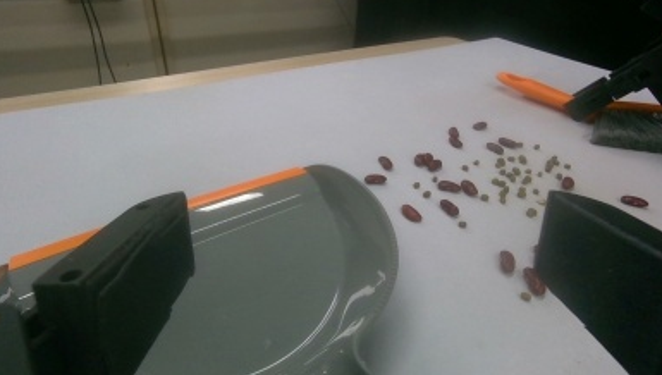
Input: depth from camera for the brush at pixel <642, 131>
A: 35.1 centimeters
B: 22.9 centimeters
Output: A
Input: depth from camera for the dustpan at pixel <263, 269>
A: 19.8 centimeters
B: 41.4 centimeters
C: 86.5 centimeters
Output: A
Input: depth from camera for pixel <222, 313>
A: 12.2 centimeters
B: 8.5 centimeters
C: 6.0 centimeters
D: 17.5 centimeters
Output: D
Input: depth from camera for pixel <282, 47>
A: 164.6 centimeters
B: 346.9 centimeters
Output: A
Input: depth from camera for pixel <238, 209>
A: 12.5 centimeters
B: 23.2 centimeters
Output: B
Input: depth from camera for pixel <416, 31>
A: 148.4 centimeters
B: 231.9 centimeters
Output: A
